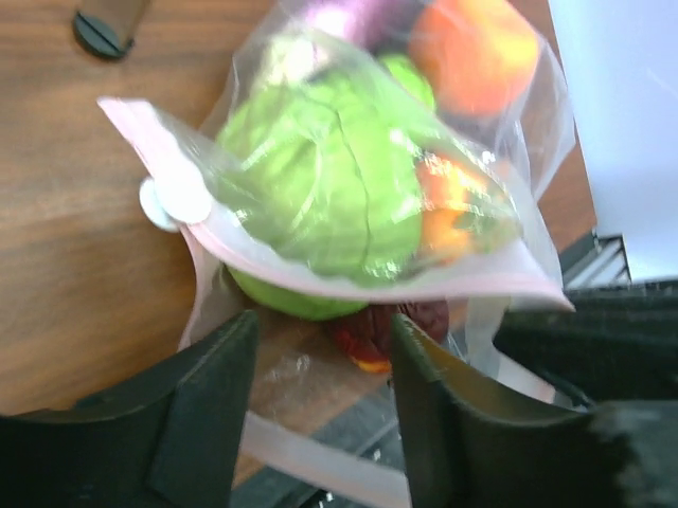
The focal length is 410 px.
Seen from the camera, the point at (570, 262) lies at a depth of 52.2 centimeters.
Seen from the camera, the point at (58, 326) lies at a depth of 16.2 centimeters.
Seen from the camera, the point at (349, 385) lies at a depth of 25.5 centimeters.
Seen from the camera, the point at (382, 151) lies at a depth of 14.8 centimeters.
